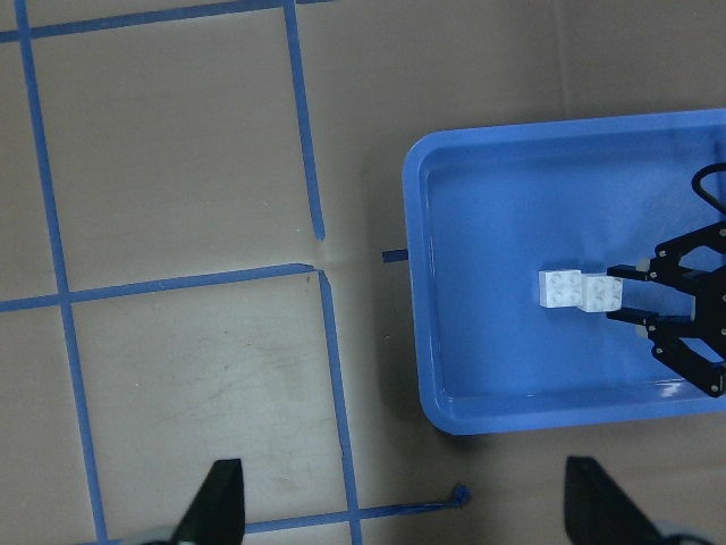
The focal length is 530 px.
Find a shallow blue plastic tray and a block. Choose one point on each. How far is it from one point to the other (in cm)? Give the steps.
Shallow blue plastic tray: at (513, 201), depth: about 48.3 cm
Block: at (560, 286), depth: about 46.8 cm
Offset across the image: about 8.7 cm
Depth offset = 48.3 - 46.8 = 1.5 cm
Total distance = sqrt(offset across the image^2 + depth offset^2) = sqrt(8.7^2 + 1.5^2) = 8.8 cm
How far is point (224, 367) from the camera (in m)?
0.490
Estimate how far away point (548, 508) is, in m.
0.500
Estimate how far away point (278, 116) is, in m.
0.478
